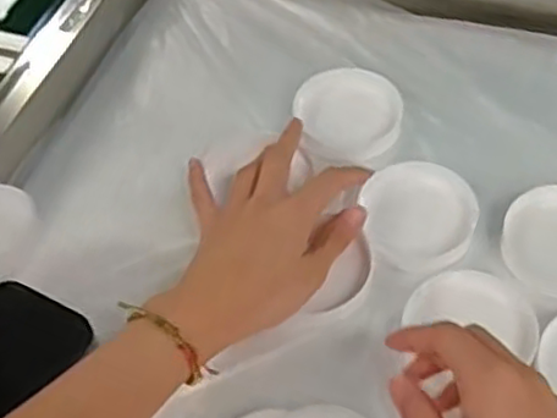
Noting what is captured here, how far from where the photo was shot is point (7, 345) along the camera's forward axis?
48.3cm

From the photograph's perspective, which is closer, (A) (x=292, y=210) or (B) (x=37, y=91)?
(A) (x=292, y=210)

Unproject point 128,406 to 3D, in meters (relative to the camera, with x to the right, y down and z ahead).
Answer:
(-0.072, 0.094, 0.370)

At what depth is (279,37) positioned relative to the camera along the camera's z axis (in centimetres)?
62.4

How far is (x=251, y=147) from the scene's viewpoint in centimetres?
55.2

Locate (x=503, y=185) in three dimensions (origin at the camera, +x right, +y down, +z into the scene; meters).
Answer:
(0.155, -0.016, 0.523)

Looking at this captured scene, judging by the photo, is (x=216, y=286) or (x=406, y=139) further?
(x=406, y=139)

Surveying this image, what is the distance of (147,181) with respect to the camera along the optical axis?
0.544 metres

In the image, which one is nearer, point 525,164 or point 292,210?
point 292,210

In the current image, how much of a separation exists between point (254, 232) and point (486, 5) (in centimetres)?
30.5

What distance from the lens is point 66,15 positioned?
60.8cm

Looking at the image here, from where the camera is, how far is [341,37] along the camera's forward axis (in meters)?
0.617

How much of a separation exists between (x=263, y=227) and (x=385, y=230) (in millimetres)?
86

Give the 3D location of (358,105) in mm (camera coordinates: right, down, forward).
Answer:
(58, -75, 559)

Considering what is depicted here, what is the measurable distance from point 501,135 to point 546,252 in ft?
0.353

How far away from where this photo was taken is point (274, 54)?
24.05 inches

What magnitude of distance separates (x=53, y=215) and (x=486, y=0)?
0.377 m

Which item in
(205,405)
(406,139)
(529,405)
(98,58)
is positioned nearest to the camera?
(529,405)

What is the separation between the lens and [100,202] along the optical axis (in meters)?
0.536

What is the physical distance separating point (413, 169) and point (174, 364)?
0.223 metres

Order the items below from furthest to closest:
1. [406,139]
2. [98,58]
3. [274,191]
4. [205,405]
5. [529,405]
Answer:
[98,58]
[406,139]
[274,191]
[205,405]
[529,405]

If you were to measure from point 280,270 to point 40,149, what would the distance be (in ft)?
0.746

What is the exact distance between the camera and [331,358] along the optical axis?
0.448 m
